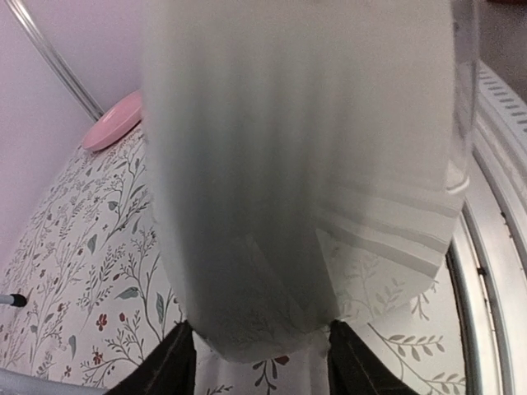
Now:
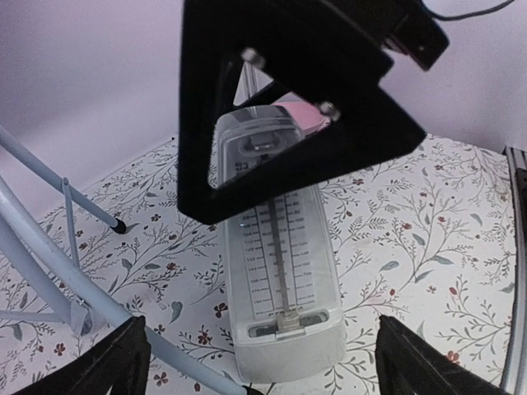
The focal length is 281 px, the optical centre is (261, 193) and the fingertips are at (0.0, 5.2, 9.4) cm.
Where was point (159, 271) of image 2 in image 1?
[54, 318]
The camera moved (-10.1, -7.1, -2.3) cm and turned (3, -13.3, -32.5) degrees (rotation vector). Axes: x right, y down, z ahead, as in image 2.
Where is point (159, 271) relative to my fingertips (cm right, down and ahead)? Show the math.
Match in image 1: (54, 318)
Lens distortion: too large to triangulate
Depth by eye ≈ 31.5 cm
Right of the camera ≈ -12.3 cm
Down from the camera ≈ 9.4 cm
Offset = (right, down, depth) - fingertips = (-12.3, 9.4, 31.5) - (0.0, 5.2, 9.4) = (-12.3, 4.2, 22.1) cm
Between the fingers? no
